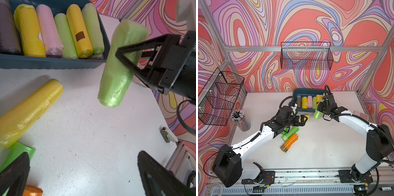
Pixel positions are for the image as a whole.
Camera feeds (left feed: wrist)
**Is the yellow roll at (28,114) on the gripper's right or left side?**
left

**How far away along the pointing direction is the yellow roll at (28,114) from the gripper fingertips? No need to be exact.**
0.11m

